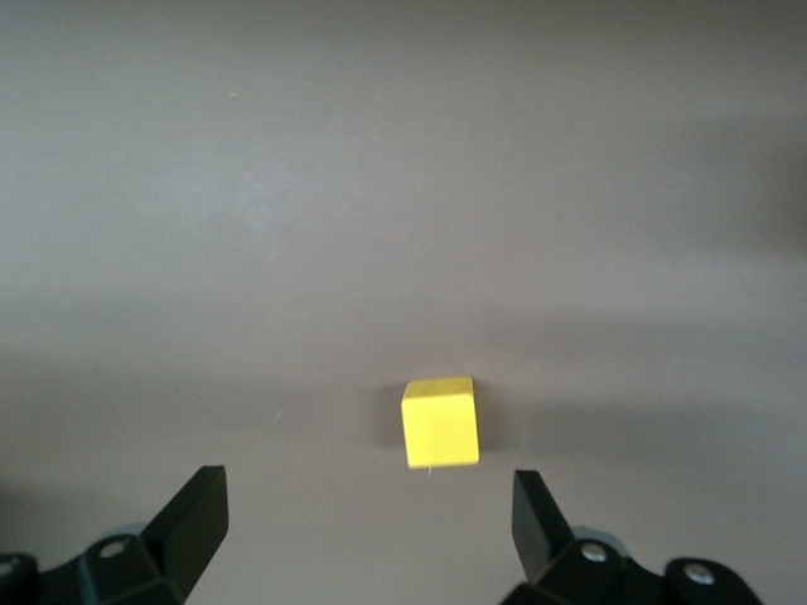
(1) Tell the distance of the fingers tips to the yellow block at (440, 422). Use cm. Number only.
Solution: 17.6
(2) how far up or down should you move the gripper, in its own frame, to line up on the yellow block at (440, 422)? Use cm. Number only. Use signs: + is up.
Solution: -4.1
